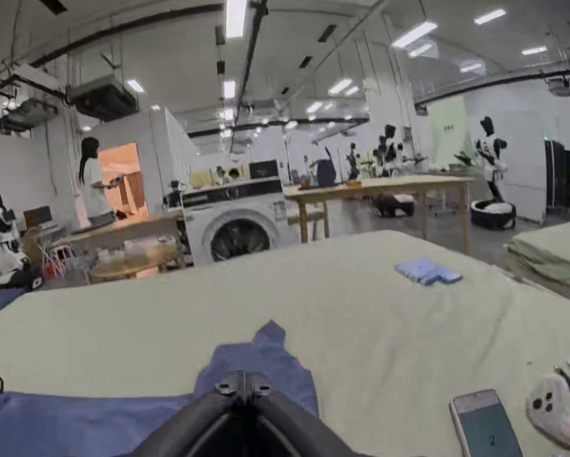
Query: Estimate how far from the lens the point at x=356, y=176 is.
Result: 660 cm
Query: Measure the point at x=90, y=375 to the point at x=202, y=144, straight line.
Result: 887 cm
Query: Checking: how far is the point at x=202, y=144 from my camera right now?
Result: 825 cm
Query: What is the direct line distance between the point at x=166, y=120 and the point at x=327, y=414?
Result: 677 cm
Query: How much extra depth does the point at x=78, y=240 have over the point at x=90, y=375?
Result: 93 cm
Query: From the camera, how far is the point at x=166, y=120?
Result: 561 cm
